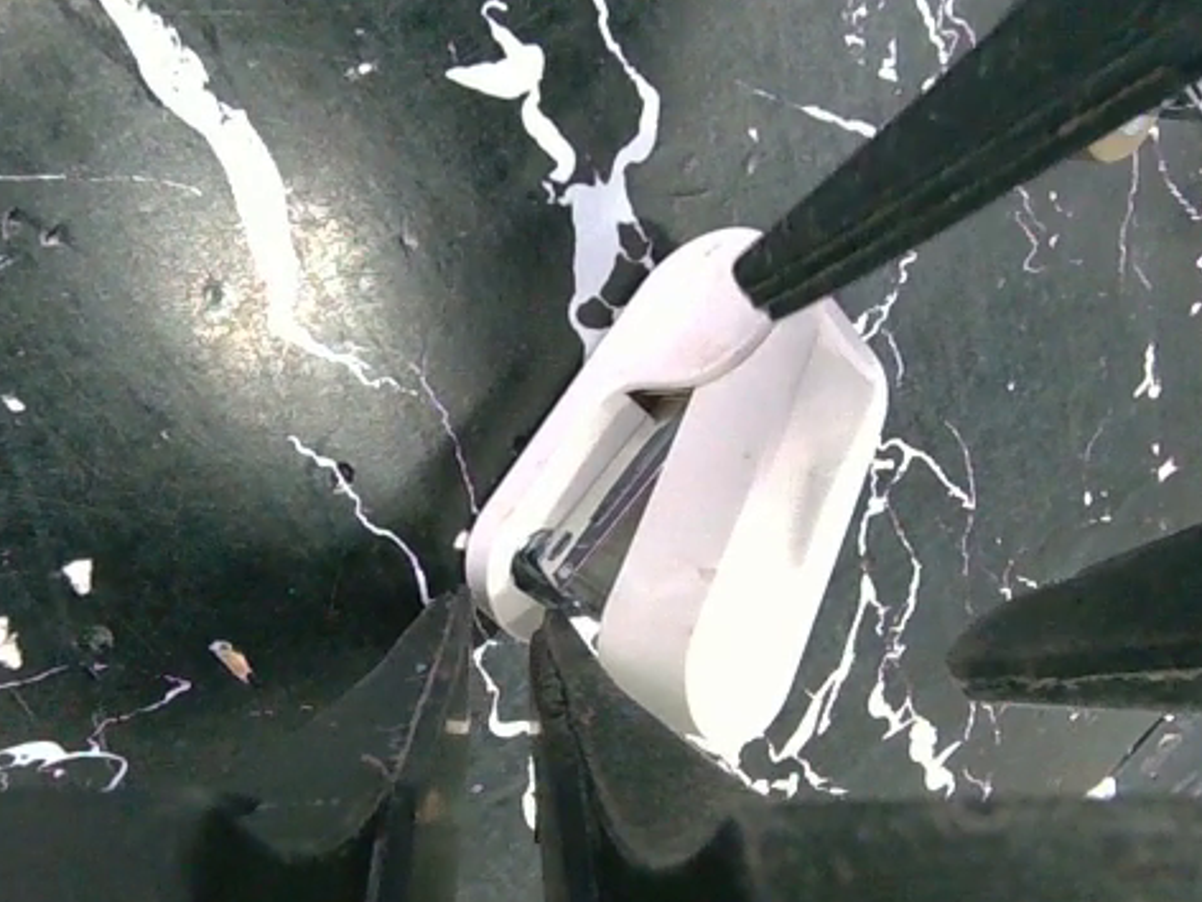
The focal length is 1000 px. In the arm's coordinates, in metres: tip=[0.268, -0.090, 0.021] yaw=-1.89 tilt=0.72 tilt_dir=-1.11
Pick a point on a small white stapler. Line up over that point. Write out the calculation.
Small white stapler: pixel (676, 508)
Where the gripper would land: (496, 629)
Error right in the picture ≈ 0.011 m
Error up in the picture ≈ 0.026 m
Picture right, in the arm's axes = (cos(yaw), sin(yaw)) = (cos(-1.89), sin(-1.89)) = (-0.314, -0.949)
Picture up, in the arm's axes = (-sin(yaw), cos(yaw)) = (0.949, -0.314)
Move = error right × picture right + error up × picture up = 0.011 × (-0.314, -0.949) + 0.026 × (0.949, -0.314) = (0.021, -0.019) m
New position = tip + move = (0.268, -0.090) + (0.021, -0.019) = (0.289, -0.109) m
Distance to move = √(0.021² + (-0.019)²) = 0.028 m
Lined up before moving (within 0.02 m)? 0.028 ≥ 0.02, so no
